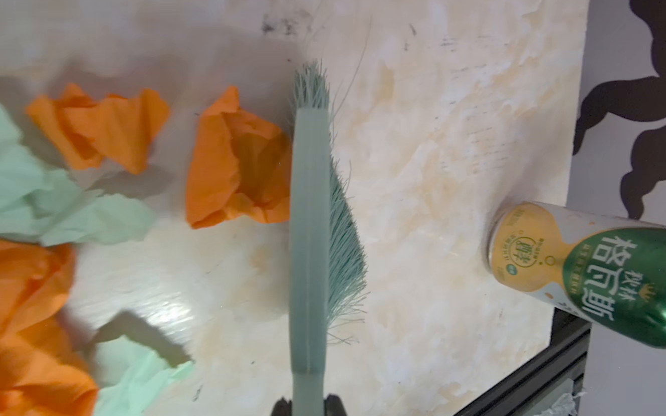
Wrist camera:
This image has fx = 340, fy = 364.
The spot at pixel (528, 329) sits thirty-four centimetres from the camera.
The estimated depth of the spot at pixel (115, 20) from the camera is twelve centimetres.
Measured from the camera, the spot at pixel (460, 357) sits behind the spot at pixel (254, 156) by thirteen centimetres.
